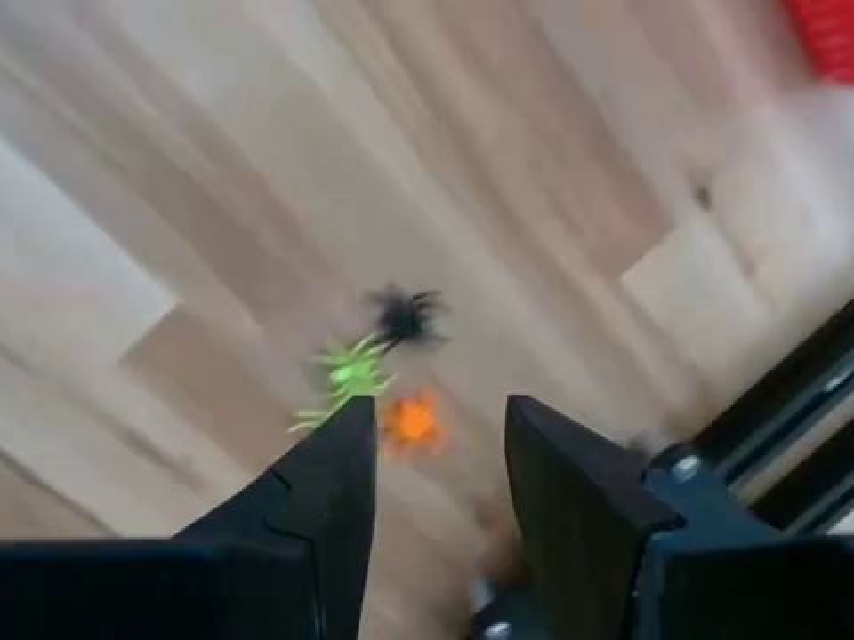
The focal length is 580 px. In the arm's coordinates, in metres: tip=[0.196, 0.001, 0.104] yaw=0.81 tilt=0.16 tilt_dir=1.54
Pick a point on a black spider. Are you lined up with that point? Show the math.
Black spider: at (410, 312)
Going straight down, the gripper lands at: (386, 292)
Error right in the picture ≈ 0.009 m
Error up in the picture ≈ -0.008 m
Picture right, in the arm's axes = (cos(yaw), sin(yaw)) = (cos(0.81), sin(0.81)) = (0.689, 0.724)
Picture up, in the arm's axes = (-sin(yaw), cos(yaw)) = (-0.724, 0.689)
Move = error right × picture right + error up × picture up = 0.009 × (0.689, 0.724) + (-0.008) × (-0.724, 0.689) = (0.012, 0.001) m
Goal = tip + move = (0.196, 0.001) + (0.012, 0.001) = (0.208, 0.002) m
Length of the move = √(0.012² + 0.001²) = 0.012 m
Lined up (within 0.02 m)? 0.012 < 0.02, so yes
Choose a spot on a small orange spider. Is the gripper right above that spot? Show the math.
Small orange spider: at (413, 429)
Going straight down, the gripper lands at: (386, 292)
Error right in the picture ≈ 0.012 m
Error up in the picture ≈ -0.059 m
Picture right, in the arm's axes = (cos(yaw), sin(yaw)) = (cos(0.81), sin(0.81)) = (0.689, 0.724)
Picture up, in the arm's axes = (-sin(yaw), cos(yaw)) = (-0.724, 0.689)
Move = error right × picture right + error up × picture up = 0.012 × (0.689, 0.724) + (-0.059) × (-0.724, 0.689) = (0.051, -0.032) m
Goal = tip + move = (0.196, 0.001) + (0.051, -0.032) = (0.247, -0.031) m
Length of the move = √(0.051² + (-0.032)²) = 0.060 m
Lined up (within 0.02 m)? 0.060 ≥ 0.02, so no
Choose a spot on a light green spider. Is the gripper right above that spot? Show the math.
Light green spider: at (351, 363)
Going straight down, the gripper lands at: (386, 292)
Error right in the picture ≈ -0.014 m
Error up in the picture ≈ -0.029 m
Picture right, in the arm's axes = (cos(yaw), sin(yaw)) = (cos(0.81), sin(0.81)) = (0.689, 0.724)
Picture up, in the arm's axes = (-sin(yaw), cos(yaw)) = (-0.724, 0.689)
Move = error right × picture right + error up × picture up = -0.014 × (0.689, 0.724) + (-0.029) × (-0.724, 0.689) = (0.011, -0.030) m
Goal = tip + move = (0.196, 0.001) + (0.011, -0.030) = (0.207, -0.029) m
Length of the move = √(0.011² + (-0.030)²) = 0.032 m
Lined up (within 0.02 m)? 0.032 ≥ 0.02, so no
